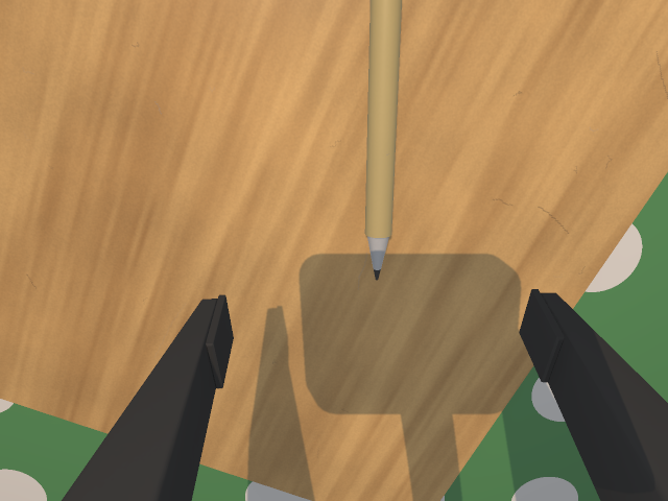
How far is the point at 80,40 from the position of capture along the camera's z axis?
14.0 cm

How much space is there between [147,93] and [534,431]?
0.605ft

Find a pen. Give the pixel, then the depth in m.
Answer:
(381, 124), 0.139 m

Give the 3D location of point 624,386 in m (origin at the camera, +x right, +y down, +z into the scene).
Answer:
(0.049, 0.023, 0.083)

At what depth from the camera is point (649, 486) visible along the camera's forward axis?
0.228ft

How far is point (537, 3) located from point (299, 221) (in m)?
0.09

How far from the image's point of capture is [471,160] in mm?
152

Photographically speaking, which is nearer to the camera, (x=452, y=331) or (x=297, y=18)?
(x=297, y=18)

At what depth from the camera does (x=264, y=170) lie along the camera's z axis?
0.15m

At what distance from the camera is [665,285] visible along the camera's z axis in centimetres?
16.7

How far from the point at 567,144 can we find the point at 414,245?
0.06 meters

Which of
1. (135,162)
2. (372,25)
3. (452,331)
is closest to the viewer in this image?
(372,25)

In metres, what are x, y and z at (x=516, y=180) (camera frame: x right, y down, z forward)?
(0.058, -0.022, 0.154)

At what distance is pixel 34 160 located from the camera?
153mm

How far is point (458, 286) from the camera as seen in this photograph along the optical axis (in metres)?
0.17

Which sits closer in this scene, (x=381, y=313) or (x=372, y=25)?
(x=372, y=25)

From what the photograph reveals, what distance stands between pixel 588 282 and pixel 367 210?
3.20 inches

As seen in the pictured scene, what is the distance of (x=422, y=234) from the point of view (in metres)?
0.16
